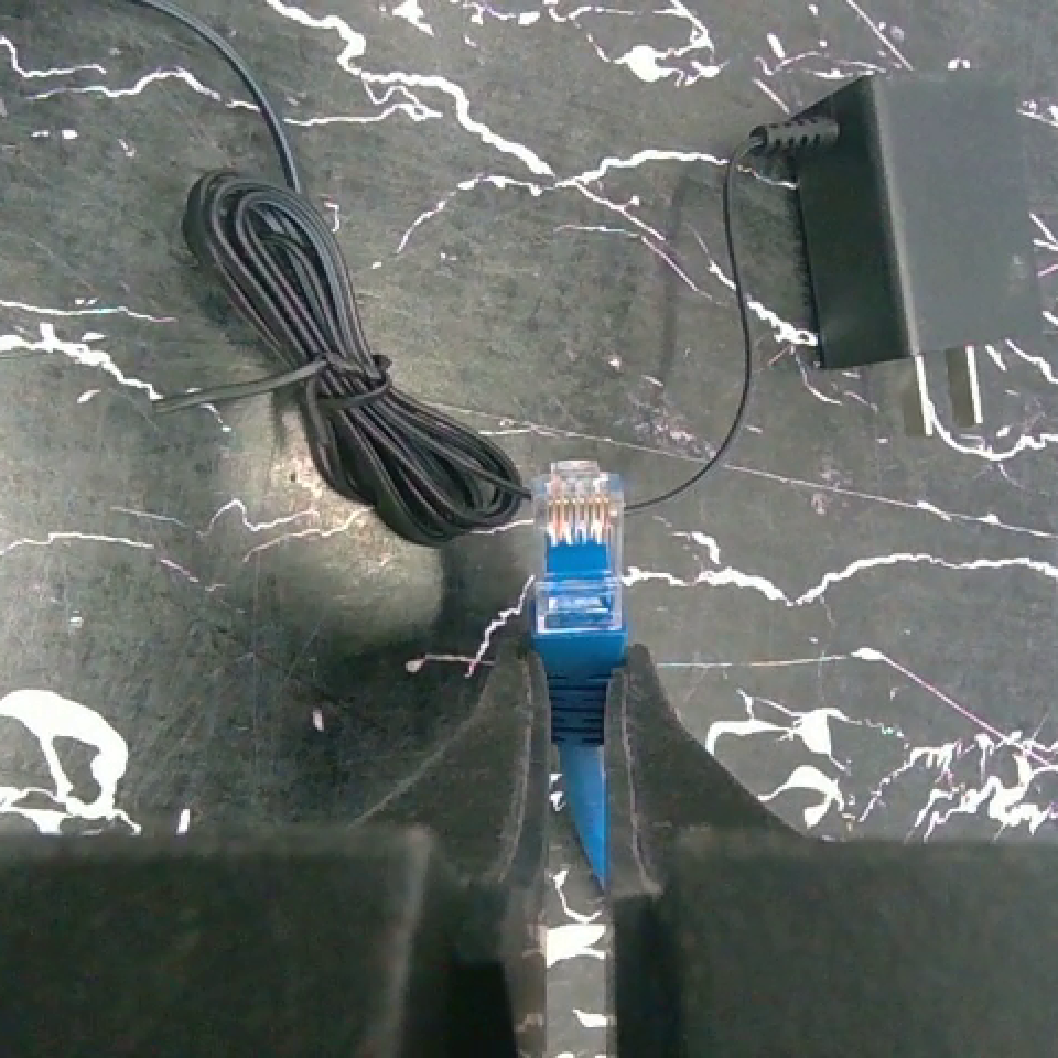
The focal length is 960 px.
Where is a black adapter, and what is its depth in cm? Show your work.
Position in the image: (913, 186)
Edge pixels: (809, 265), (1030, 239)
Span in pixels = sqrt((1030 - 809)^2 + (265 - 239)^2) = 223 px
Actual span ≈ 4.0 cm
Distance from the camera = focal length * actual span / span in pixels = 960 * 4.0 / 223 = 17.2 cm
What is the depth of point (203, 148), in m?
0.14
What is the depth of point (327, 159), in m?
0.15
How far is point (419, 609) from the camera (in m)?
0.16
